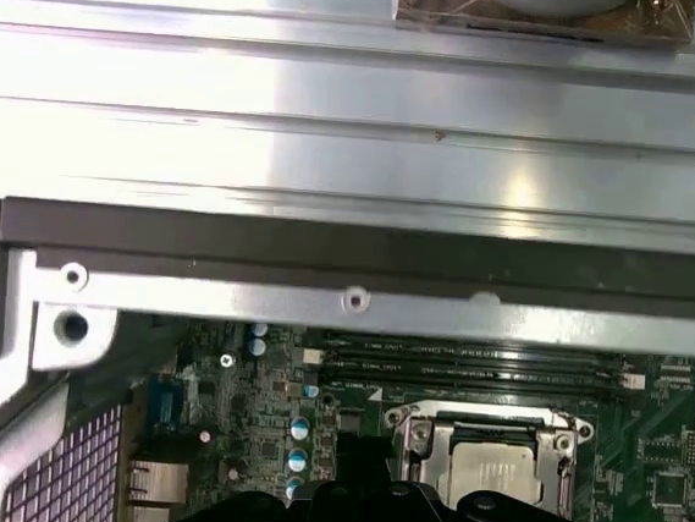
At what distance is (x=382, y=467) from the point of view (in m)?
0.132

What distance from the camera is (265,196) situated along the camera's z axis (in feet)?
0.857

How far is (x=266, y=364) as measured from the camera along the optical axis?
234 mm

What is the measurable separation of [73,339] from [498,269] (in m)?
0.079

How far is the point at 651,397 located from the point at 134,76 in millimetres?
312

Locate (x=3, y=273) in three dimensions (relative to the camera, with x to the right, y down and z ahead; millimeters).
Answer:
(-61, 2, 83)

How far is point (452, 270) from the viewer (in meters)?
0.087

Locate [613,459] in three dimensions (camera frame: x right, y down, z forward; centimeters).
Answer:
(13.3, 9.9, 24.2)

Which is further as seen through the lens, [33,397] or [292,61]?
[292,61]

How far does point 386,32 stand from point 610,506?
27.2 centimetres

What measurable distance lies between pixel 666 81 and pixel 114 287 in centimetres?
31.1

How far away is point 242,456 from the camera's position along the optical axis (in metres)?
0.232

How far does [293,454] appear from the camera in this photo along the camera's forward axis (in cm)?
22.8

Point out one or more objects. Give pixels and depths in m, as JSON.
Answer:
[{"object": "cpu", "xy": [497, 474], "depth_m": 0.230}]

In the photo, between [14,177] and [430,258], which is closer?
[430,258]

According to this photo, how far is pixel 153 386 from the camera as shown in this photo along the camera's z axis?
22.1cm

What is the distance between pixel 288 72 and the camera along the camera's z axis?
263 mm

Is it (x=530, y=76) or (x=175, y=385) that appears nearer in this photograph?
(x=175, y=385)
